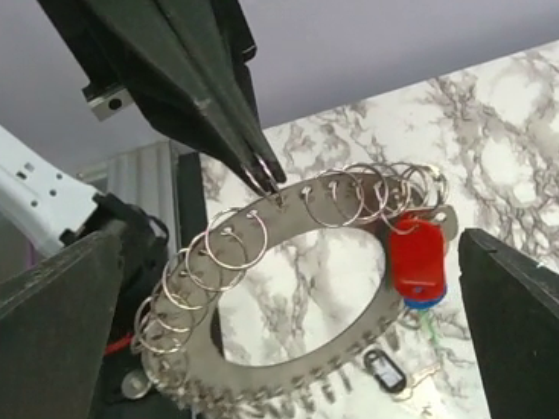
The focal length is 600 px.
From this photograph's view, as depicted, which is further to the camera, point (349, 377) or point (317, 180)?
point (349, 377)

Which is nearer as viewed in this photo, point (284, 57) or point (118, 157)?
point (284, 57)

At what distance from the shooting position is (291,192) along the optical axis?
0.220 meters

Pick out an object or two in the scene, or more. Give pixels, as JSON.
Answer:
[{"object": "red tag", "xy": [418, 253]}, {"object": "flat silver ring plate", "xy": [309, 371]}]

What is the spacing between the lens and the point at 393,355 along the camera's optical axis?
1.807 ft

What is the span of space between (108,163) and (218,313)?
336mm

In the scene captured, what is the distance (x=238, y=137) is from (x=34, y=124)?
2.230 feet

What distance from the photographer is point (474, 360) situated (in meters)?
0.528

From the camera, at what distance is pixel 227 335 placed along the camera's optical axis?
0.611 meters

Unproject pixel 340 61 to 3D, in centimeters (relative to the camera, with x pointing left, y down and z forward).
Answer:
(-8.5, -20.6, 81.8)

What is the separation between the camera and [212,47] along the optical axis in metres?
0.216

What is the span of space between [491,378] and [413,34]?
29.70 inches

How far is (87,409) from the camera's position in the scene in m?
0.132

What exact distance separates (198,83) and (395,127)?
58.7cm

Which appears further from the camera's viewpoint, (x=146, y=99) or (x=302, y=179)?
(x=302, y=179)

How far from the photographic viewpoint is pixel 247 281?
0.653 m

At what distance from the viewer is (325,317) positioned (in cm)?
59.8

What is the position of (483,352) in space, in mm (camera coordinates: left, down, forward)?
(-44, 31, 128)
